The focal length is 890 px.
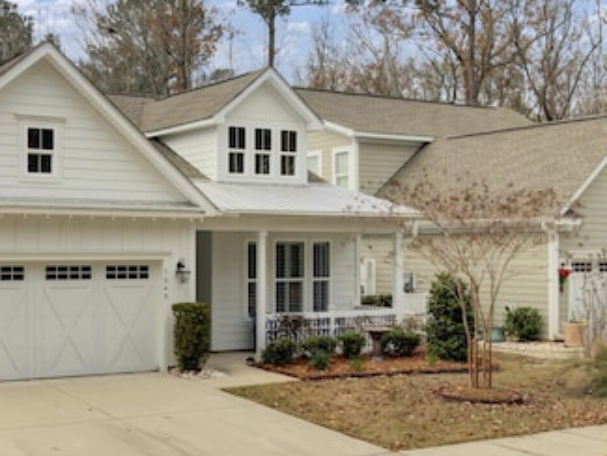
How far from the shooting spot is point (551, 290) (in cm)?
2212

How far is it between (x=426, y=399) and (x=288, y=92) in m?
7.87

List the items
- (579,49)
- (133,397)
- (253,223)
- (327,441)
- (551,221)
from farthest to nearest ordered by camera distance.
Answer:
(579,49), (551,221), (253,223), (133,397), (327,441)

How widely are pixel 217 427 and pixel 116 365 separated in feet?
14.5

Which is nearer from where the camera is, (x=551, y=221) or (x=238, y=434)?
(x=238, y=434)

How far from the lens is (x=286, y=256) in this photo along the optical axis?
19.7m

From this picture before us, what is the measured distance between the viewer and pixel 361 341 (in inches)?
693

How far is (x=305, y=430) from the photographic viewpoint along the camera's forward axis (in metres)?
11.7

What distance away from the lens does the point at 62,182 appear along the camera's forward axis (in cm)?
1485

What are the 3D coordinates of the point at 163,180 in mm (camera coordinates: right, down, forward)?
(-2520, -858, 15901)

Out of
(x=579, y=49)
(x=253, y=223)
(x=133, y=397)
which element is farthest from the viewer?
(x=579, y=49)

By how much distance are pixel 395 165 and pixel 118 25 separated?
15857 mm

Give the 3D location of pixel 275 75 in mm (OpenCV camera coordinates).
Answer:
(-601, -3187, 18806)

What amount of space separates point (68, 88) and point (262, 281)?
5181mm

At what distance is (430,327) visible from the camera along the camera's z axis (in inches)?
719

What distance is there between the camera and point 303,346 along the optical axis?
55.8ft

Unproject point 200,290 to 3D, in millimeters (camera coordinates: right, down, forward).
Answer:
(-2166, 1320, 18665)

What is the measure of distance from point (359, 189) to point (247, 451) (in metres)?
16.8

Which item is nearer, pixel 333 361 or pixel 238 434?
pixel 238 434

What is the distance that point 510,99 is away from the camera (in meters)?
42.4

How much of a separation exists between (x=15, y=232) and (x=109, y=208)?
5.29 feet

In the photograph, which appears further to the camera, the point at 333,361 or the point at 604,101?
the point at 604,101

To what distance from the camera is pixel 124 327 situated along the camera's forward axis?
15.6 metres
